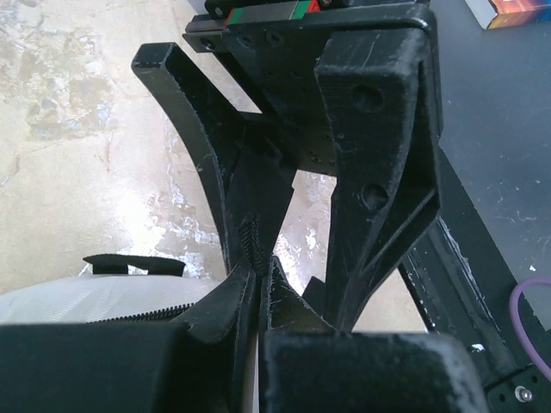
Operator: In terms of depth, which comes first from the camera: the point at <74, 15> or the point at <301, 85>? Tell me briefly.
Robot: Going with the point at <301, 85>.
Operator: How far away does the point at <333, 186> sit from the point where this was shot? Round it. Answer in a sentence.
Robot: The point at <333, 186> sits about 36 cm away.
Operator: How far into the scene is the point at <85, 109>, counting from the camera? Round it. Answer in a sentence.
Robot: The depth is 34 cm.
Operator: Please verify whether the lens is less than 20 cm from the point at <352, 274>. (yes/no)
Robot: Yes
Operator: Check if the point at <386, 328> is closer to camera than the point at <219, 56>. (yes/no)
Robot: No
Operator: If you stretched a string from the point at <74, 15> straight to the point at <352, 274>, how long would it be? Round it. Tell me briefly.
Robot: Somewhere around 44 cm.
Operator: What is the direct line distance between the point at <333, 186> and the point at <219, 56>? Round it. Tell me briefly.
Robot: About 24 cm, straight-line.
